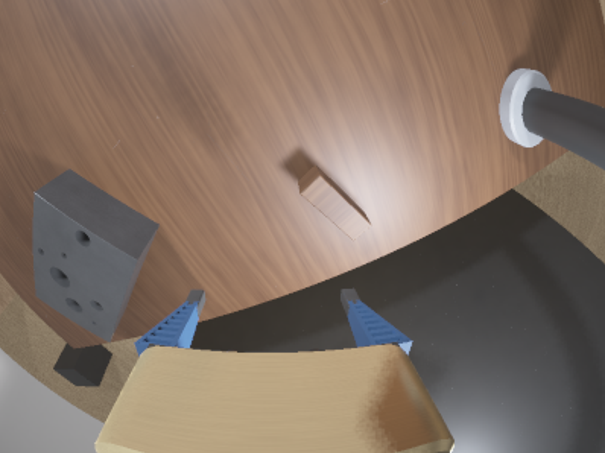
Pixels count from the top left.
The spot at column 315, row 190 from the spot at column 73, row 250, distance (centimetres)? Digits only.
24
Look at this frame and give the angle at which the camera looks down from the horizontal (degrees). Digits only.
57
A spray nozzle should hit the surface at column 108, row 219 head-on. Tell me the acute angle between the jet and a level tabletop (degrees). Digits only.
0
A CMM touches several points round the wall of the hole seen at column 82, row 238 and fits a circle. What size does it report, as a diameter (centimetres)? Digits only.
2
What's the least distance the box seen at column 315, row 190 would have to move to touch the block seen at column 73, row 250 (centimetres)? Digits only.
15
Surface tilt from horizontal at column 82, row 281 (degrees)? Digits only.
0
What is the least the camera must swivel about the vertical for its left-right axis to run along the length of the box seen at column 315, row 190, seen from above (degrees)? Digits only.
46
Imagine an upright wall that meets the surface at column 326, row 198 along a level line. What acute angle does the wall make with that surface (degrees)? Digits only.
90
